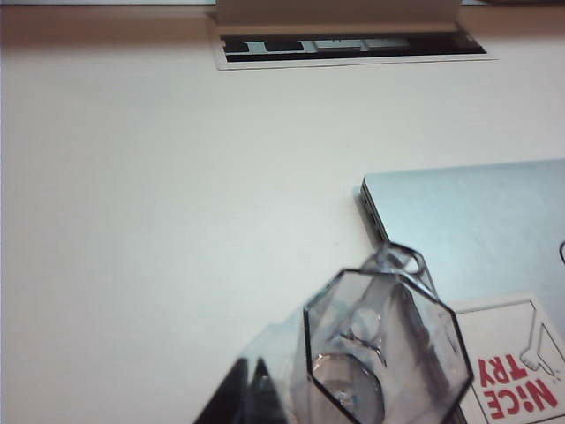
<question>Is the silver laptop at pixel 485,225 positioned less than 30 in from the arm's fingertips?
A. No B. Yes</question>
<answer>B.</answer>
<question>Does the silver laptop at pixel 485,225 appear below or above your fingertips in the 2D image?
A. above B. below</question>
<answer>A.</answer>
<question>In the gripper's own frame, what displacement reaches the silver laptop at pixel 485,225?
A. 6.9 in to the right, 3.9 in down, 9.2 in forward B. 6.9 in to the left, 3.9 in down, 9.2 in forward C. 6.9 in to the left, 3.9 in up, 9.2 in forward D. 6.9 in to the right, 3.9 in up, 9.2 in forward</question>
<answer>A.</answer>
